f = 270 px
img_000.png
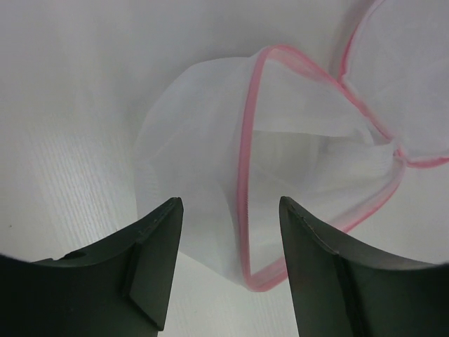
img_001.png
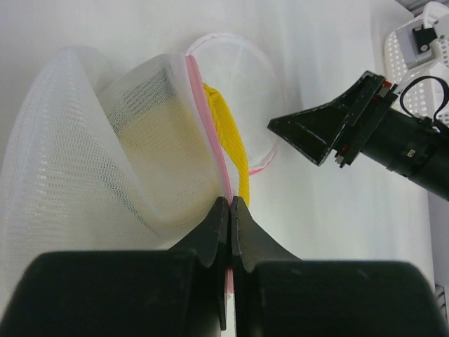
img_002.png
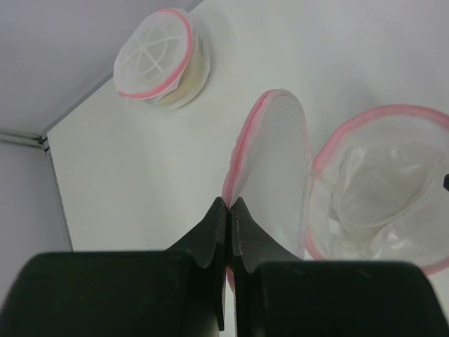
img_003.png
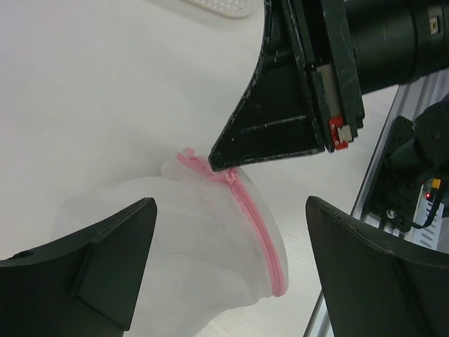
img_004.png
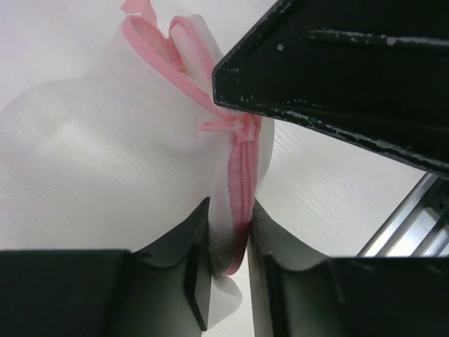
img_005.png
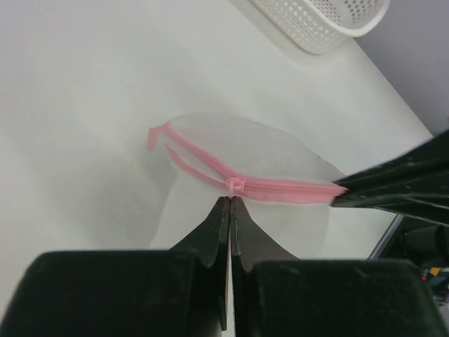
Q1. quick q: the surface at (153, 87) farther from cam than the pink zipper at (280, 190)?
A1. yes

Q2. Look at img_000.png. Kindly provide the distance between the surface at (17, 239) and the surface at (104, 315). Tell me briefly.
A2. approx 0.227 meters

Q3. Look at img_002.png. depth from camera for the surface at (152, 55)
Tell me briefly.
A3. Maybe 0.432 meters.

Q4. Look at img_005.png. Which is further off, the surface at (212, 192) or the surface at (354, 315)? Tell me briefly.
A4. the surface at (212, 192)

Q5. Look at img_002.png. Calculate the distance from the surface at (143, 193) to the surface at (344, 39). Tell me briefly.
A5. ~0.441 meters

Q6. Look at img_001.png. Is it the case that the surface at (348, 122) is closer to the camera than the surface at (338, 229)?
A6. yes

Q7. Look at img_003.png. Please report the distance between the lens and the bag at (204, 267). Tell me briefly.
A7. The camera is 0.329 meters from the bag at (204, 267).

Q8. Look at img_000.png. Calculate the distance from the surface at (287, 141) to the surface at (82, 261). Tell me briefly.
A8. Around 0.209 meters, point to point.

